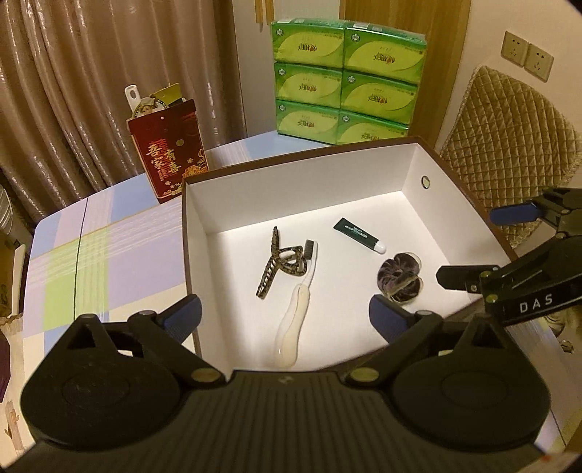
Not the pixel distance, the real one: how far is the table located at (109, 254) from the toothbrush located at (294, 320)? Roughly is fine.
Close to 35 cm.

Not the pixel distance, the real one: how far is the red gift bag located at (169, 145) from the point at (205, 55)? Roughly is fine.
Close to 107 cm.

Not the pixel distance, the real one: how far is the point at (82, 251) from the point at (140, 208)? Roughly is fine.
Close to 15 cm.

